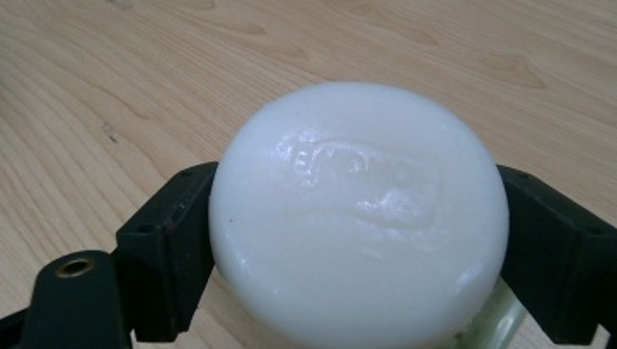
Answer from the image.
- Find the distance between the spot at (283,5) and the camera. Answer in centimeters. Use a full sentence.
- The spot at (283,5) appears at a camera distance of 26.2 centimeters.
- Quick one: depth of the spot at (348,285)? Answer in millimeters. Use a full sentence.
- In camera coordinates, the spot at (348,285) has a depth of 68 millimeters.
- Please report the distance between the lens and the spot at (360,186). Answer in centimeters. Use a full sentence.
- Seen from the camera, the spot at (360,186) lies at a depth of 7.5 centimeters.
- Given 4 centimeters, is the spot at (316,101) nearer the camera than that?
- No.
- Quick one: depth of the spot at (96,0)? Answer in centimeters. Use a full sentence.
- In camera coordinates, the spot at (96,0) has a depth of 28.3 centimeters.
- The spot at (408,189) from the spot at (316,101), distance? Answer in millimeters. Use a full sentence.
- The spot at (408,189) and the spot at (316,101) sit about 30 millimeters from each other.
